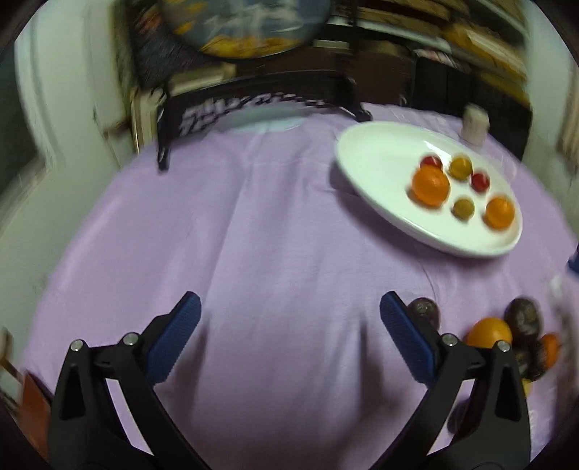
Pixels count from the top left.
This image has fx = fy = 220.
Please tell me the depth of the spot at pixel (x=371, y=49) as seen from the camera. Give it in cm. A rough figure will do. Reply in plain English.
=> It's roughly 79 cm from the lens.
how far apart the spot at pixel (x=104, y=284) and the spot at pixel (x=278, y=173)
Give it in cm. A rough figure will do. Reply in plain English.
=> Just about 23 cm.
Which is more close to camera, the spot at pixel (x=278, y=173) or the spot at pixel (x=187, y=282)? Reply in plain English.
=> The spot at pixel (x=187, y=282), it seems.
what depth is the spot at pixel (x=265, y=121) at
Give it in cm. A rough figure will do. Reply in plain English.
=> It's 39 cm away.
